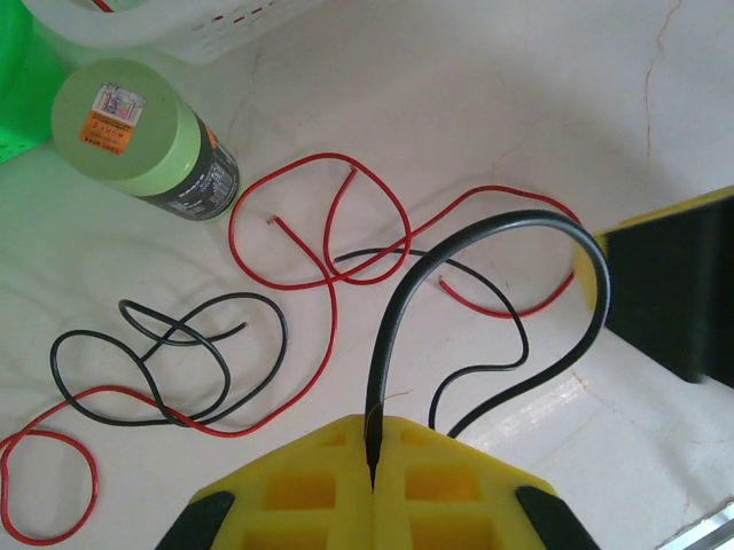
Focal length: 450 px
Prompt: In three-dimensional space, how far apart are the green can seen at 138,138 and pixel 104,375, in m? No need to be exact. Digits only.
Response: 0.17

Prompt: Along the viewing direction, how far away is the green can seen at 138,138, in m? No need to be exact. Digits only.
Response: 0.17

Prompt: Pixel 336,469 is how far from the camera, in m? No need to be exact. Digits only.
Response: 0.07

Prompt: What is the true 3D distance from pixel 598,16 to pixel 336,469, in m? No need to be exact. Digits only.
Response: 0.34

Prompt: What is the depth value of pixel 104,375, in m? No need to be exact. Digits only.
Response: 0.27

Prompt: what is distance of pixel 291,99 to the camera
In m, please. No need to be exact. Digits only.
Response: 0.28

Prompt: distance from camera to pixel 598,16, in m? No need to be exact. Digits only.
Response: 0.29

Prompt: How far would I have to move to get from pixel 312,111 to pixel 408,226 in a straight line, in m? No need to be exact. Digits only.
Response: 0.09

